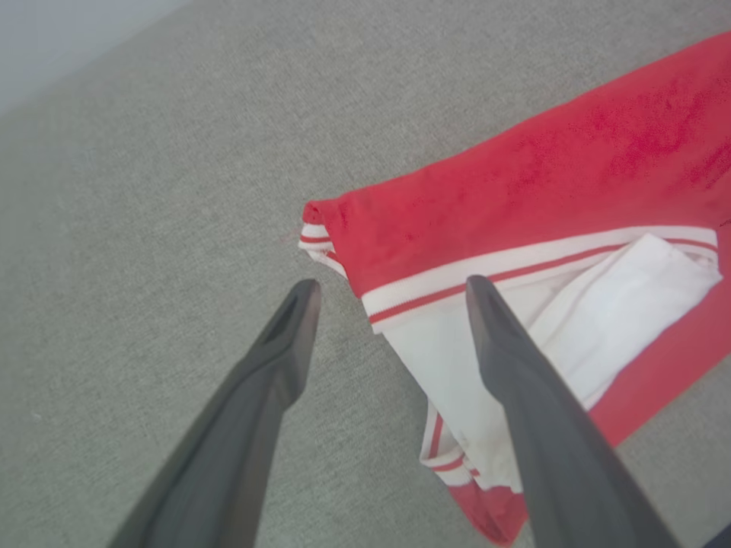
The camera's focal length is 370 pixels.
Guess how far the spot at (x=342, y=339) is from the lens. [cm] ~20.2 cm.
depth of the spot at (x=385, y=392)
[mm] ~192 mm.
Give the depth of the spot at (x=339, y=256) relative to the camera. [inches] ~7.8 in.
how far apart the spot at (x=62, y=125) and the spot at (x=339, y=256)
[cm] ~26.4 cm.
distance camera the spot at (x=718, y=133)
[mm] ~182 mm.
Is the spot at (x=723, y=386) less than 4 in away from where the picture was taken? Nope.
